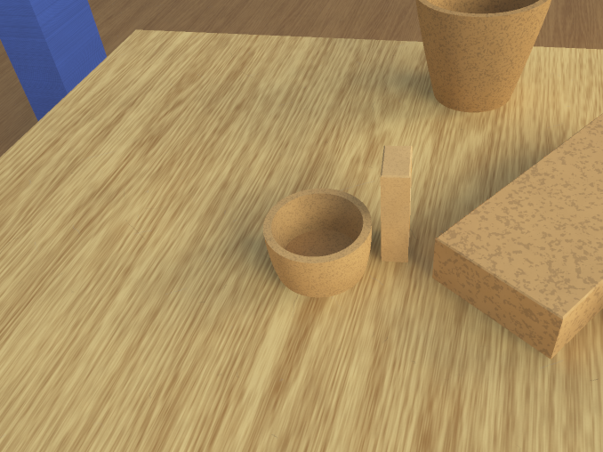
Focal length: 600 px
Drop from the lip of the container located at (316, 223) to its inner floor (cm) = 2.8
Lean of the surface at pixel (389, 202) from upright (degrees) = 0
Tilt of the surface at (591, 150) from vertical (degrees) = 90
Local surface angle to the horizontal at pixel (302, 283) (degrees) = 83
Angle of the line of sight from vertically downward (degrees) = 47
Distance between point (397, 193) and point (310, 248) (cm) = 7.2
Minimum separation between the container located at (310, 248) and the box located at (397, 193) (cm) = 0.5
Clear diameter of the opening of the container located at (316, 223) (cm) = 5.3
